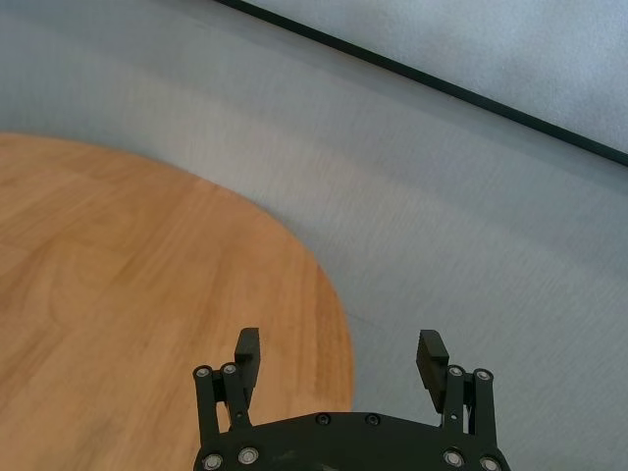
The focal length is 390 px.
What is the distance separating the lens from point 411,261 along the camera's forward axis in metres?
0.564

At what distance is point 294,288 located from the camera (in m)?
0.434

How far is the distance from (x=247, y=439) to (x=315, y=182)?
1.546 feet

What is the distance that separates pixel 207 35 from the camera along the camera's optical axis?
0.512m

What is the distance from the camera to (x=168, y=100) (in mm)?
566

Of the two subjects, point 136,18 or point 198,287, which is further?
point 136,18

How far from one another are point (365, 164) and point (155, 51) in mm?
335

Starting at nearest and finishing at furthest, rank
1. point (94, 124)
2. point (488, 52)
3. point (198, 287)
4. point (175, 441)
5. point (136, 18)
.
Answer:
1. point (175, 441)
2. point (198, 287)
3. point (488, 52)
4. point (136, 18)
5. point (94, 124)

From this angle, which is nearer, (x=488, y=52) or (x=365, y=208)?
(x=488, y=52)

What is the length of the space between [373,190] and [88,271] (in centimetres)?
35.6

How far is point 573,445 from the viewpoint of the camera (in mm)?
617

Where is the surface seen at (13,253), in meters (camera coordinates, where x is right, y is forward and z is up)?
(-0.267, 0.339, -0.014)

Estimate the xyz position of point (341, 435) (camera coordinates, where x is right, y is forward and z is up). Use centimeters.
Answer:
(0.8, 10.5, -5.4)

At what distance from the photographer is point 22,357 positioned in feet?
0.862

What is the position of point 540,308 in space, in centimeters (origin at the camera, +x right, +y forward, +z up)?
(31.8, 54.0, -10.0)

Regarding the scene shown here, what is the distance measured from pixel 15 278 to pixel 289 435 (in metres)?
0.322

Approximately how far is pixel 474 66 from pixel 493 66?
1.9 cm

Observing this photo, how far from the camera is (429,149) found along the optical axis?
495mm

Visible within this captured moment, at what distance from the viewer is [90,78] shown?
58.4 cm

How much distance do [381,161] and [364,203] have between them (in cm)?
6.5

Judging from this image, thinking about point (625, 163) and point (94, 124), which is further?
point (94, 124)

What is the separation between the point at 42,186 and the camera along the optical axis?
0.440 meters

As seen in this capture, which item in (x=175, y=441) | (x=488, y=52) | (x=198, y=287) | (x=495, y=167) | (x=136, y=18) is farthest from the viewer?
(x=136, y=18)
